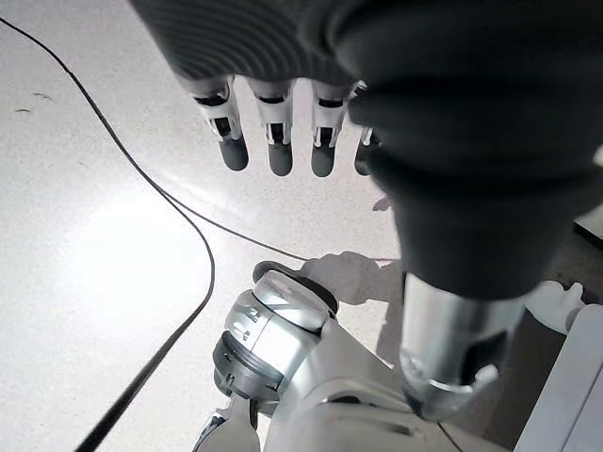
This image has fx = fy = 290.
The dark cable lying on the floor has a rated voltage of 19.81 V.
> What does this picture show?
A wrist camera looks down past a robotic hand with dark ribbed coverings and dark fingertips at a pale floor, with a silver-and-white robot part and a thin dark cable below.
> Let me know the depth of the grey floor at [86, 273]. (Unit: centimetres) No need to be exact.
about 62cm
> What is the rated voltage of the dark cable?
19.81 V
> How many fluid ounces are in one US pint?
16 fluid ounces
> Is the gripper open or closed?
The hand looks open, with its fingers extended.
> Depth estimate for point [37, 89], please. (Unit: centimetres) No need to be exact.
about 64cm
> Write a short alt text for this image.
A robotic hand hovers over a pale speckled floor crossed by a dark cable.
